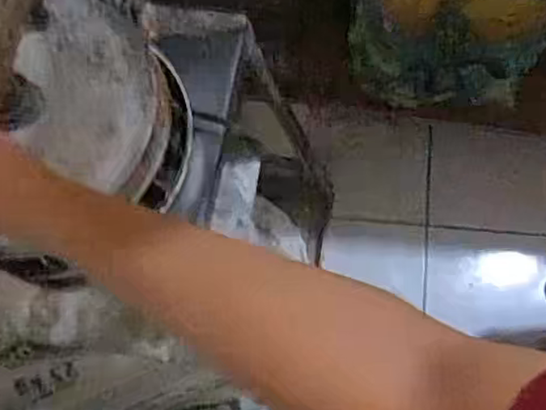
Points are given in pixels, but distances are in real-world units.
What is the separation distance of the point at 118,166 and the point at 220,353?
15.31 inches

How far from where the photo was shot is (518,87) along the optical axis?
4.075 feet

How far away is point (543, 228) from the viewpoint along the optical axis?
1.47 meters

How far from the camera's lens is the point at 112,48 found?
696 millimetres

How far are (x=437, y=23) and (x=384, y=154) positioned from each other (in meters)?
0.38

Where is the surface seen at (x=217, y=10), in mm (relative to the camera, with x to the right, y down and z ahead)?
(-74, -266, 879)

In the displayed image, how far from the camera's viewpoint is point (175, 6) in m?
0.87

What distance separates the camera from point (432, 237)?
1.50 m

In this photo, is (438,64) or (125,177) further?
(438,64)

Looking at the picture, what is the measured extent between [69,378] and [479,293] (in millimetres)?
900

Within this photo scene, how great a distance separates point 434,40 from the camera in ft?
3.96

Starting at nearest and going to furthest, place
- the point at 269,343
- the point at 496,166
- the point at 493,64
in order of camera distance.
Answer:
the point at 269,343
the point at 493,64
the point at 496,166

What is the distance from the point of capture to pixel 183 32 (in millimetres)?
886

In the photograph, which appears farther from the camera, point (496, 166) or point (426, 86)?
point (496, 166)

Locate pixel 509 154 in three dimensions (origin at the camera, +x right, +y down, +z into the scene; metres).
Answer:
(0.551, -0.118, 1.461)

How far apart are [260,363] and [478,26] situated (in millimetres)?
1014

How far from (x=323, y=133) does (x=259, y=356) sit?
45.29 inches

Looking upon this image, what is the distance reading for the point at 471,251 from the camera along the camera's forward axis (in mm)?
1493

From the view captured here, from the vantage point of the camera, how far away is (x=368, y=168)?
148.4cm

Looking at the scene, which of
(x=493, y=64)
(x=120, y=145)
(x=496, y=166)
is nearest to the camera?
(x=120, y=145)

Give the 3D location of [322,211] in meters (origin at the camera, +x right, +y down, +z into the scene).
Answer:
(0.115, 0.015, 1.488)

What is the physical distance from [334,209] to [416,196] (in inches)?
7.77
